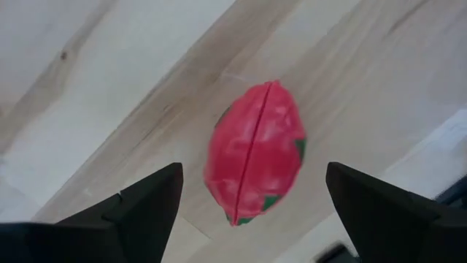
Prompt: Is 1 centimeter more than the distance from the fingertips to the red fruit at column 258, row 139?
1: No
2: Yes
Response: 1: No

